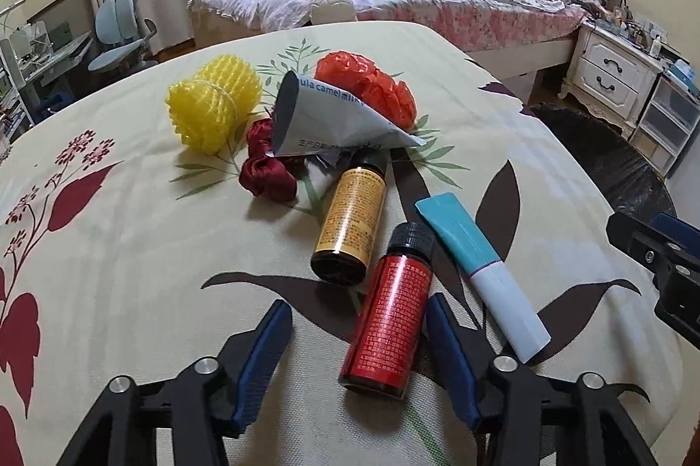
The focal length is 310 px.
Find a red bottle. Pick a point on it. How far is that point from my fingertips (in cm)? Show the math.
Where the fingertips would meet: pixel (355, 308), depth: about 13.1 cm
Red bottle: pixel (387, 318), depth: about 10.6 cm
Forward = object depth - fingertip depth = 10.6 - 13.1 = -2.5 cm
Right of the fingertips: about 1.1 cm
Down from the fingertips: about -0.3 cm
Distance = sqrt(forward^2 + right^2 + down^2) = sqrt((-2.5)^2 + 1.1^2 + (-0.3)^2) = 2.7 cm
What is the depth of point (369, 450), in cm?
9.3
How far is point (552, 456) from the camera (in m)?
0.085
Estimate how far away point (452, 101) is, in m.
0.236
